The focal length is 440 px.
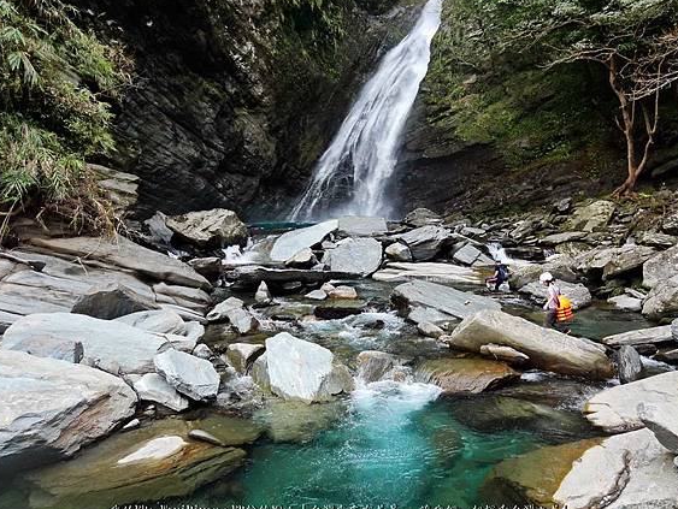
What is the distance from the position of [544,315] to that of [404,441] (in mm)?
4572

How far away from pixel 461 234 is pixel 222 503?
12392mm

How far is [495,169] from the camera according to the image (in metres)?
17.6

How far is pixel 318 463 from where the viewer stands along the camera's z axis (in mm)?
3793

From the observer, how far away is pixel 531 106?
1791cm

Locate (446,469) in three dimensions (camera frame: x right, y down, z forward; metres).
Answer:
(0.90, 1.82, 3.70)

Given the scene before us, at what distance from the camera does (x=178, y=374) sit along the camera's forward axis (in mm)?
4534

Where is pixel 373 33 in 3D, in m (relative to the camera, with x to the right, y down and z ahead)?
(1.90, -12.03, 24.09)

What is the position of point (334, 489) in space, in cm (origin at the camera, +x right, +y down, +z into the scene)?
(-4, 185, 348)

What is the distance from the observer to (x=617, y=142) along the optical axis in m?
16.0

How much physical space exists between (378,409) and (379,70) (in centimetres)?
2268

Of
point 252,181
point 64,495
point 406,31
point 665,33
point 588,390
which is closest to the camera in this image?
point 64,495

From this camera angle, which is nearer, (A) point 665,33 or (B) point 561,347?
(B) point 561,347

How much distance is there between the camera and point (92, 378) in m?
4.06

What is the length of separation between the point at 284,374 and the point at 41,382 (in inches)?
89.8

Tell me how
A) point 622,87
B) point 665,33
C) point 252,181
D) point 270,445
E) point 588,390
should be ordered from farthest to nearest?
point 252,181
point 622,87
point 665,33
point 588,390
point 270,445

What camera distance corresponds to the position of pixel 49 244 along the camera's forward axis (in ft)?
23.5

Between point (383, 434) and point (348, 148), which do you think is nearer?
point (383, 434)

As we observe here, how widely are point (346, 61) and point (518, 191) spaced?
1062 cm

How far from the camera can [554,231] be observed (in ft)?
43.5

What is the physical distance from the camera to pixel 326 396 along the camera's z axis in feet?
15.9

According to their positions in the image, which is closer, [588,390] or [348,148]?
[588,390]

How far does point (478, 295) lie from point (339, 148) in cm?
1409
